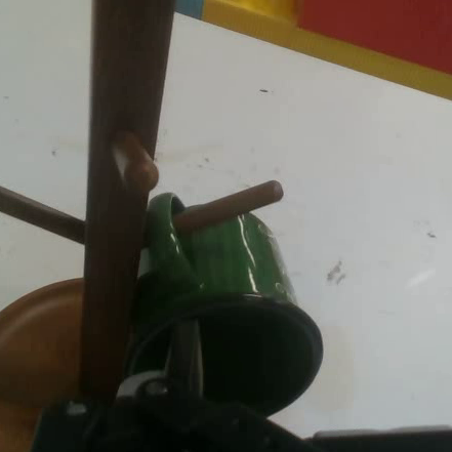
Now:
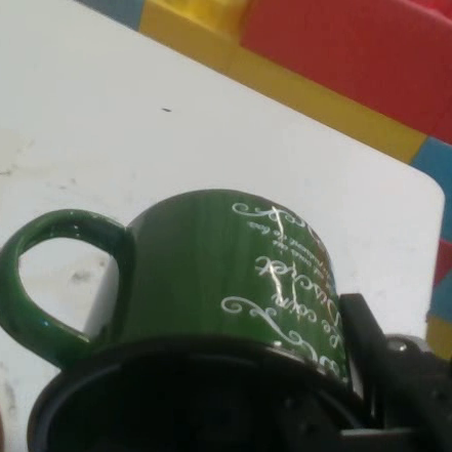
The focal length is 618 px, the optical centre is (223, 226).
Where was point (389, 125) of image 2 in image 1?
[448, 81]
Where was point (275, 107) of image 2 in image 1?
[355, 75]
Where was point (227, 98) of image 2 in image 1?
[312, 73]
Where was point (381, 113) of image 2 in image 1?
[440, 70]
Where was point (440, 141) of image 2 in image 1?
out of view
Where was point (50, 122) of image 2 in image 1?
[174, 114]
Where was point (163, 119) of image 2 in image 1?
[263, 99]
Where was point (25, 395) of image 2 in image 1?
hidden
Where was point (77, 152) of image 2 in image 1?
[202, 135]
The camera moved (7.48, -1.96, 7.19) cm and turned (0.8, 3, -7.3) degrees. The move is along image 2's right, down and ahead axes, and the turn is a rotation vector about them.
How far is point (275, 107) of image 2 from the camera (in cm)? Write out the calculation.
Same point in image 1: (355, 75)
Lens distortion: small
Without the rotation = (355, 75) rotated by (-0.8, -3, 7.3) degrees = (338, 101)
Disparity in x = 338 - 275 = 63 px
Pixels from centre = 338 - 223 = 115 px
Depth = (focal length * move right - pixels from centre * move ahead) / disparity = (618 * 7.48 - 115 * 7.19) / 63 = (4622.64 - 826.85) / 63 = 3795.79 / 63 = 60.3 cm
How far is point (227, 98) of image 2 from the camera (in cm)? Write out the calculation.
Same point in image 1: (312, 73)
Lens distortion: small
Without the rotation = (312, 73) rotated by (-0.8, -3, 7.3) degrees = (297, 93)
Disparity in x = 297 - 227 = 70 px
Pixels from centre = 297 - 223 = 74 px
Depth = (focal length * move right - pixels from centre * move ahead) / disparity = (618 * 7.48 - 74 * 7.19) / 70 = (4622.64 - 532.06) / 70 = 4090.58 / 70 = 58.4 cm
